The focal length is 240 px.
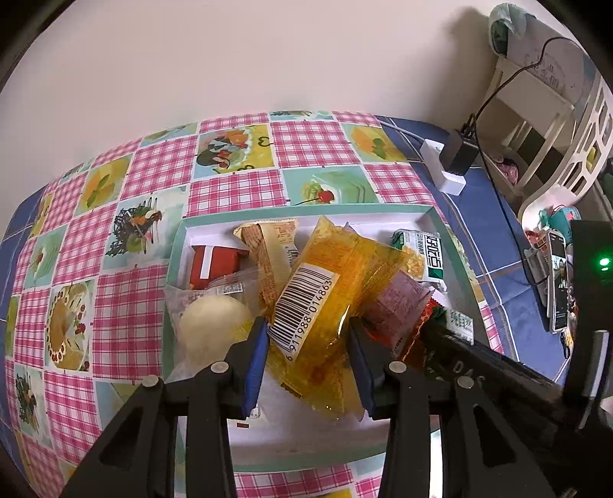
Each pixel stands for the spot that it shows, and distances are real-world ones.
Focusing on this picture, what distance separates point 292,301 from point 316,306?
0.040 feet

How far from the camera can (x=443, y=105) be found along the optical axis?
0.406m

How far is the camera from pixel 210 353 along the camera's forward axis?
4.82 inches

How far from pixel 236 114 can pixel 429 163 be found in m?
0.360

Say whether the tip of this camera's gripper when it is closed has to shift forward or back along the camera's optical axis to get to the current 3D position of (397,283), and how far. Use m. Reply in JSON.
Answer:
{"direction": "forward", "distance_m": 0.036}

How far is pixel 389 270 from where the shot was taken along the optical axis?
0.125m

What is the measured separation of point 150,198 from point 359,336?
1.048 feet

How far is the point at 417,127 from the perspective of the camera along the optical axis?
0.426 meters

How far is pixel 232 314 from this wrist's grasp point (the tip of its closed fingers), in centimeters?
4.6

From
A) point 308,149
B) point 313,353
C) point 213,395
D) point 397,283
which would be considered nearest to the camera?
point 213,395

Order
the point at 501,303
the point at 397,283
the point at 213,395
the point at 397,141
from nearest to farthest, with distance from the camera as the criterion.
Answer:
the point at 213,395 < the point at 397,283 < the point at 501,303 < the point at 397,141

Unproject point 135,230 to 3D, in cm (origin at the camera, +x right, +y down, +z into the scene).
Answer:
(-21.8, -4.1, 24.2)

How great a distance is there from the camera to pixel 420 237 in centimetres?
22.9

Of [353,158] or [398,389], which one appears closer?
[398,389]

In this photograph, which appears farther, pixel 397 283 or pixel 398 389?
pixel 397 283

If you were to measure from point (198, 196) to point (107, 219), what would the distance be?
0.506 ft

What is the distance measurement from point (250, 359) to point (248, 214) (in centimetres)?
17.5

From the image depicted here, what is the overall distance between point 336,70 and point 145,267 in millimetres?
447

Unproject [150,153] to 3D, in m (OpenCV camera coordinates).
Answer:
(-0.267, -0.190, 0.308)

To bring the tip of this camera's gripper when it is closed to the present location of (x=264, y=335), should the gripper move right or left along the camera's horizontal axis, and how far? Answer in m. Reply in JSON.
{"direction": "left", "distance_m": 0.019}

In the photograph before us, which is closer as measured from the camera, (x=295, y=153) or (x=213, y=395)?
(x=213, y=395)

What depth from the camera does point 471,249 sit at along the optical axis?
0.266m

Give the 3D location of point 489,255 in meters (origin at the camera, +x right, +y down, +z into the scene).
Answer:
(0.267, -0.011, 0.265)

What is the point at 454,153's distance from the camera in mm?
273

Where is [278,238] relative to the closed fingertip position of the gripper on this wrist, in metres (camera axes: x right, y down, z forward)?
(-0.022, -0.055, 0.064)

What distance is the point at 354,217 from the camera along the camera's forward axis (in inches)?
10.03

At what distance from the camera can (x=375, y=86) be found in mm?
364
